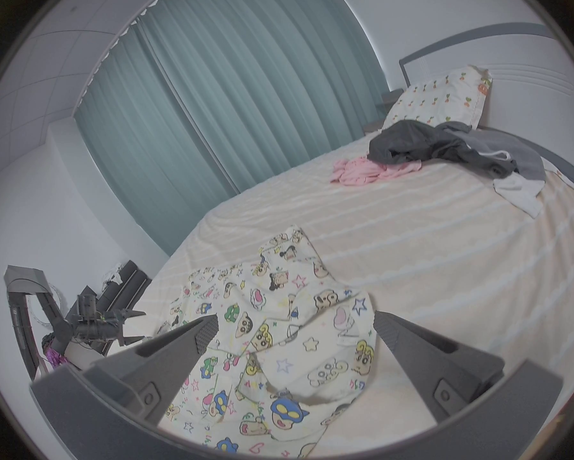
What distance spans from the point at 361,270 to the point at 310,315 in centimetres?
12.0

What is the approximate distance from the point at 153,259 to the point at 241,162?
6.377 feet

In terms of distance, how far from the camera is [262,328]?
0.257m

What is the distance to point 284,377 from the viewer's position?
0.621 feet

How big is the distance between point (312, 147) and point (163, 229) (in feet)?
6.999

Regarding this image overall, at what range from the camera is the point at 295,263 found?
325mm

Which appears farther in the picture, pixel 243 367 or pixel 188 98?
pixel 188 98

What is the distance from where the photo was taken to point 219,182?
1566 millimetres

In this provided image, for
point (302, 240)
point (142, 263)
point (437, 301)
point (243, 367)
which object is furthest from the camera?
point (142, 263)

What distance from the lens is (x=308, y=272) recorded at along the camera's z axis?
30.2 centimetres

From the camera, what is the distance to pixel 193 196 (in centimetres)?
167.9

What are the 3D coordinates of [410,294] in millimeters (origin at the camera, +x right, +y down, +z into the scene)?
(181, 94, 197)

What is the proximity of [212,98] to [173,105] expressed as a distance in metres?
0.416

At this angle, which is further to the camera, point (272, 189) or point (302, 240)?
point (272, 189)

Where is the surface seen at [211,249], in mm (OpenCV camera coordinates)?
(-348, 87, 719)

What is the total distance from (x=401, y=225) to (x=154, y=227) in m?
2.678

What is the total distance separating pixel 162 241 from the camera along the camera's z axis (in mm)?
2105

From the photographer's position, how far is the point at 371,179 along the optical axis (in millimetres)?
496

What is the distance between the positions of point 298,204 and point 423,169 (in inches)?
17.92

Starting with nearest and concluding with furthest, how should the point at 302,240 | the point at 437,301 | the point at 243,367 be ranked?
the point at 437,301
the point at 243,367
the point at 302,240

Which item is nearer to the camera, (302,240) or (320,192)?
(302,240)

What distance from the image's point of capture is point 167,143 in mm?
1343

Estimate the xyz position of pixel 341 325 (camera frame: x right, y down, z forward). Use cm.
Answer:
(8.1, 14.1, 21.8)
